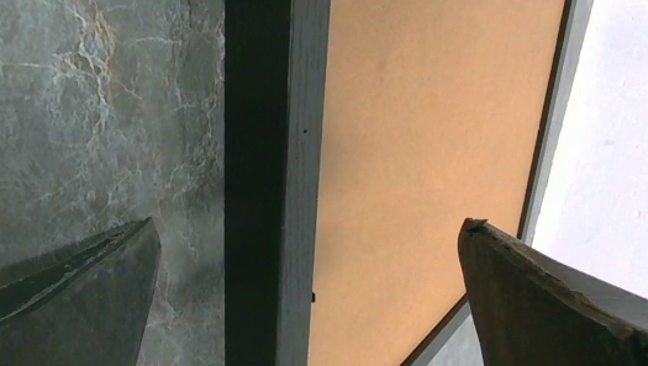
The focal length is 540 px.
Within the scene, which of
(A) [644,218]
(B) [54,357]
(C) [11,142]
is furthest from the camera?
(A) [644,218]

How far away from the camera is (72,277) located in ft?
0.320

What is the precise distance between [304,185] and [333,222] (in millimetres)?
52

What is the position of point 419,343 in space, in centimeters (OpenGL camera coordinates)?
(6.3, -10.6, -35.6)

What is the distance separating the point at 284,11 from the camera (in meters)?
0.149

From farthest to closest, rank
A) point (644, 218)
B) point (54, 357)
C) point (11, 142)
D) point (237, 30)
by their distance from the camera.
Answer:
1. point (644, 218)
2. point (237, 30)
3. point (11, 142)
4. point (54, 357)

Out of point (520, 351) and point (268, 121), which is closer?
point (520, 351)

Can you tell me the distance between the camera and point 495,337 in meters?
0.121

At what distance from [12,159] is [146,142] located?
3.5 centimetres

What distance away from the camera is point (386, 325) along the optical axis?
307mm

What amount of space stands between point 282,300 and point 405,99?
11.8 centimetres

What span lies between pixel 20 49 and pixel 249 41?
0.207 feet

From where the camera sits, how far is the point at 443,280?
1.192 ft

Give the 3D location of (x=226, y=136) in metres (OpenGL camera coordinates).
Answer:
(-0.031, 0.015, -0.168)

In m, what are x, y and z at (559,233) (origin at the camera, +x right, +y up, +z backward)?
(0.282, -0.060, -0.644)

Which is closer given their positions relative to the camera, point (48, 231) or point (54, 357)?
point (54, 357)

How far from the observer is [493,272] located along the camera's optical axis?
0.398 feet

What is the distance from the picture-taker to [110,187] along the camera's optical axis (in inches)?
5.46

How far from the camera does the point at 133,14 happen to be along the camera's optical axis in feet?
0.428

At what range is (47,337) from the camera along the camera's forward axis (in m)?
0.087

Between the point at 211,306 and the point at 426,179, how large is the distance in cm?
15.2

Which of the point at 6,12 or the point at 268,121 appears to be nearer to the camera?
the point at 6,12

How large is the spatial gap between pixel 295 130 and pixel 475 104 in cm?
19.4
